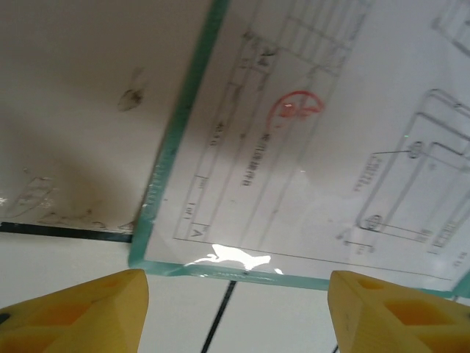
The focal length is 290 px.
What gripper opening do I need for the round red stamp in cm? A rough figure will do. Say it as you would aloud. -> one centimetre
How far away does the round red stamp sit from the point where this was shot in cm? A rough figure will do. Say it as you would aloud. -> eleven centimetres
